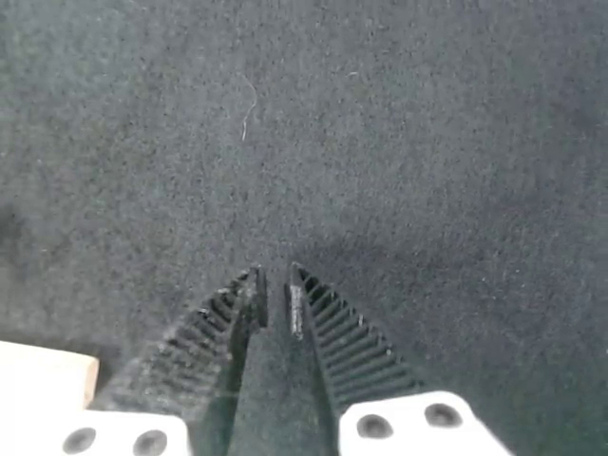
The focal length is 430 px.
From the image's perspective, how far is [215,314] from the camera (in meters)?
0.105

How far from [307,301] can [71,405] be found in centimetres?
8.6

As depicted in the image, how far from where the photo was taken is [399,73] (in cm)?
14.7

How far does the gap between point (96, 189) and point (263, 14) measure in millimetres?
80

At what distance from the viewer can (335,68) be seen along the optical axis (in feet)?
0.480

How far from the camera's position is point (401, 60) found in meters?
0.147

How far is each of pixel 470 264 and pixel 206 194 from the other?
3.61 inches

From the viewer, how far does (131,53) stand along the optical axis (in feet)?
0.470

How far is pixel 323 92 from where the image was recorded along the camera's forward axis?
5.74 inches

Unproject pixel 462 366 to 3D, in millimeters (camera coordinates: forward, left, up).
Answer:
(145, -55, -48)

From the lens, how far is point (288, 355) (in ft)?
0.467

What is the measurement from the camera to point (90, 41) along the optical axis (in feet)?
0.469

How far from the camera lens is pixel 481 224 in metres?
0.146

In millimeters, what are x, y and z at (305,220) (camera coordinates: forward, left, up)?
(144, -2, 0)

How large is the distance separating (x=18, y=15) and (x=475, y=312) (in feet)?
0.594

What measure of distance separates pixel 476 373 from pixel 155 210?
0.120 m

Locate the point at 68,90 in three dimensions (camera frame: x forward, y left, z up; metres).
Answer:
(0.142, 0.075, 0.043)

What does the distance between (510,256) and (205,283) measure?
103 millimetres
